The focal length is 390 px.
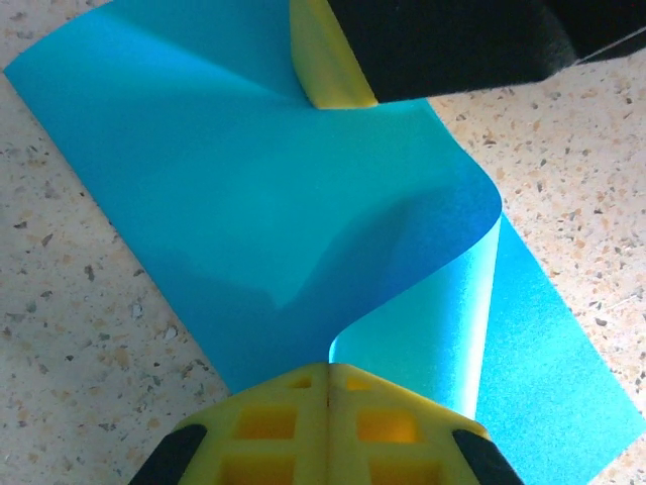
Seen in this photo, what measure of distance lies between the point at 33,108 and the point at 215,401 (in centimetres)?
9.5

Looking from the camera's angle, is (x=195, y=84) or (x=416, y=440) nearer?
(x=416, y=440)

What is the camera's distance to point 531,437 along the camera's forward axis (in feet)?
0.40

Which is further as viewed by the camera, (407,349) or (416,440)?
(407,349)

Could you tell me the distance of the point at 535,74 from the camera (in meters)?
0.07

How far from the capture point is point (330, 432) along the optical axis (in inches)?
2.48

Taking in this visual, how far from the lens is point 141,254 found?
10.8cm

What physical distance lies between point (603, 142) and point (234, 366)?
13.8cm

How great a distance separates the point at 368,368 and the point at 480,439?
0.174ft

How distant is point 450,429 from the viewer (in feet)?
0.21

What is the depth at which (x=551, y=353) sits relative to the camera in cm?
12.3

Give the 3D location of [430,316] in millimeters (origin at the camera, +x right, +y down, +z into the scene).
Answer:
(32, 22, 115)

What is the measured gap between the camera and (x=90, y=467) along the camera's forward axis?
103mm

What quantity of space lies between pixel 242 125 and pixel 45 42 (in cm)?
5.8

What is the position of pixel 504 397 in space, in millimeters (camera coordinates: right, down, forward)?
(56, 48, 120)

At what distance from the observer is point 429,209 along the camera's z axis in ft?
0.39

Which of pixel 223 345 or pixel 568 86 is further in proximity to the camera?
pixel 568 86
